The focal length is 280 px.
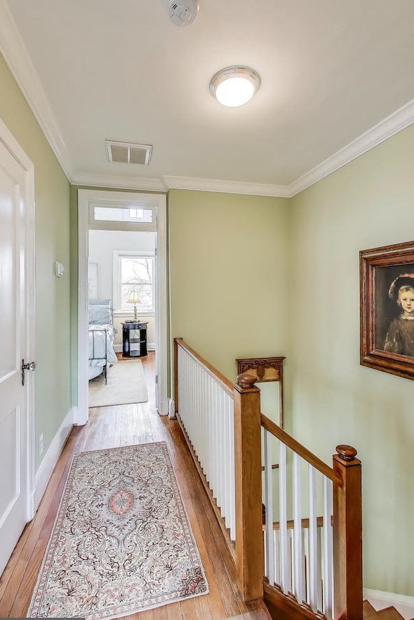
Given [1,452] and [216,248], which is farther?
[216,248]

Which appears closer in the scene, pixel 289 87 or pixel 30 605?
pixel 30 605

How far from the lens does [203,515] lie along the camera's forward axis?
168 centimetres

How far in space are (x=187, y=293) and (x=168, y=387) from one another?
1.10 meters

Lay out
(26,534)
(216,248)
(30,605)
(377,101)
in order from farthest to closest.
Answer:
1. (216,248)
2. (377,101)
3. (26,534)
4. (30,605)

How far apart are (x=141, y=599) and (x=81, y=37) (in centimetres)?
266

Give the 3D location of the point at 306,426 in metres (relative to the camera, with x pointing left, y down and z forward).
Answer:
(-1.12, 1.32, 3.13)

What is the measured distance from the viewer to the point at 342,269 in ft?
8.61

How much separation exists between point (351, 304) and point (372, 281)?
0.29m

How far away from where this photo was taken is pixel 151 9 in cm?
128

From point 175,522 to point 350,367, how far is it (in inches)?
74.5

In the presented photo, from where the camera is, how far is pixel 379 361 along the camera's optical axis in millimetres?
2214

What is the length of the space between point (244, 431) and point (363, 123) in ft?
7.71

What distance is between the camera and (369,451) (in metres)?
2.34

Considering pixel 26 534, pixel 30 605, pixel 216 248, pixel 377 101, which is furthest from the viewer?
pixel 216 248

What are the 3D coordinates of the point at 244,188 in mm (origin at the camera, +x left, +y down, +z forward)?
(-427, -1383, 3250)

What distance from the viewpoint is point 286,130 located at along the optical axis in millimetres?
2229

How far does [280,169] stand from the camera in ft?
9.48

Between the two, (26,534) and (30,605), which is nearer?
(30,605)

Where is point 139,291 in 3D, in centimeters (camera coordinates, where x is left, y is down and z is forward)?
(168, -44, 688)

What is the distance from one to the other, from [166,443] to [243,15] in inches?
115

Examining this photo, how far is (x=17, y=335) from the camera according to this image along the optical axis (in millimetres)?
1510

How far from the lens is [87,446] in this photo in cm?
248
